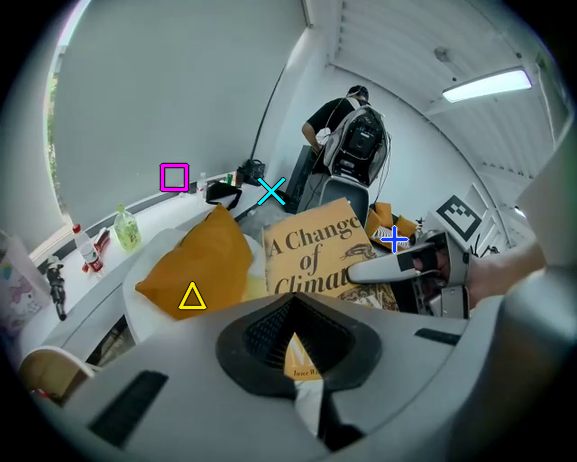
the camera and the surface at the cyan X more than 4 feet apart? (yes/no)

Yes.

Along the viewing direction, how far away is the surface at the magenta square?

~2.2 feet.

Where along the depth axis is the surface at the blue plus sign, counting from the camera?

~6.8 feet.

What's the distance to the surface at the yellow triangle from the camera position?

~1.1 feet.

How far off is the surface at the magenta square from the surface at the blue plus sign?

~9.7 feet.

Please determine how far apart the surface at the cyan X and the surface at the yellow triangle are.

~6.9 feet.

